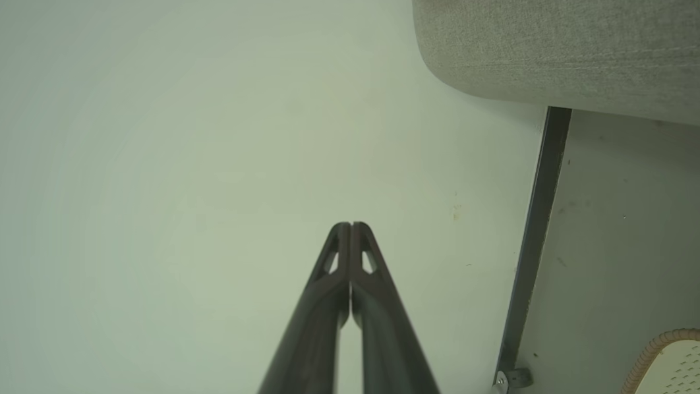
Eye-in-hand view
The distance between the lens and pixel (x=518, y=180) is sixty-five centimetres.
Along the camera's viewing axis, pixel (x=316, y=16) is fifty centimetres out.
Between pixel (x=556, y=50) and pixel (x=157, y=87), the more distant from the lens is pixel (x=157, y=87).
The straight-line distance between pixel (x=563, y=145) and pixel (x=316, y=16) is fifty-two centimetres.
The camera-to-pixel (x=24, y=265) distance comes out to fifty-eight centimetres.
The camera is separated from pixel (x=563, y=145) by sixty-two centimetres.
